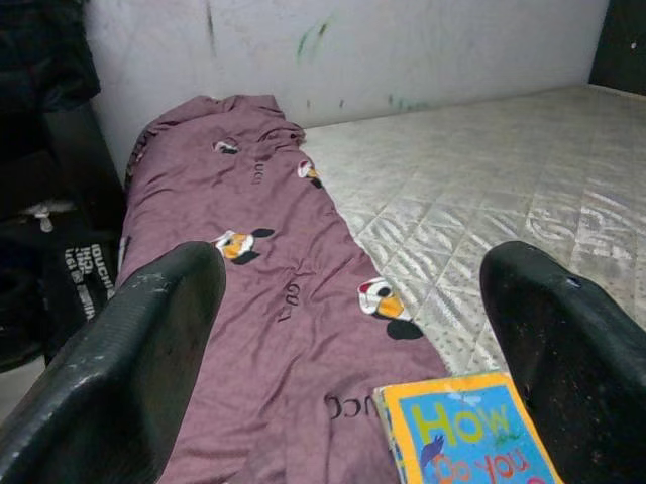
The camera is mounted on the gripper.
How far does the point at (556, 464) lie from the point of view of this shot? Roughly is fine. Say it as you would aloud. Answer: Seven centimetres.
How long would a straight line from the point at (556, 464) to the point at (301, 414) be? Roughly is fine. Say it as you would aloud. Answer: Thirty-seven centimetres.
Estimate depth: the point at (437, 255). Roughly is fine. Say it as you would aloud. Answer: Seventy-four centimetres.
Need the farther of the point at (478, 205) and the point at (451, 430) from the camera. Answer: The point at (478, 205).
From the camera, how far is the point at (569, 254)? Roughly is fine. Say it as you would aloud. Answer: Seventy-one centimetres.
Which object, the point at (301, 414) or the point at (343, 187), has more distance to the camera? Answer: The point at (343, 187).
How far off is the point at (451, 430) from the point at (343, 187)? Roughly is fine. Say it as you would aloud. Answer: Sixty-seven centimetres.
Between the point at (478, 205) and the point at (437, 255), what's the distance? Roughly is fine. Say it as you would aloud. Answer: Twenty-two centimetres.
